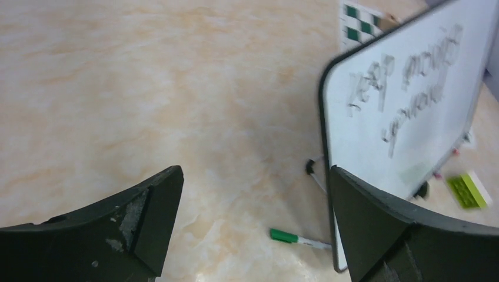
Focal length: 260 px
Assuming the gripper does not move, does the whiteboard at 399,87 need to slide leftward to line up with it? Reply YES or NO.
=> YES
Image-space vertical direction of the marker at 281,236 relative to the whiteboard at 399,87: up or down?
=> down
Is the whiteboard at 399,87 to the left or right of the marker at 281,236 in the image?
=> right
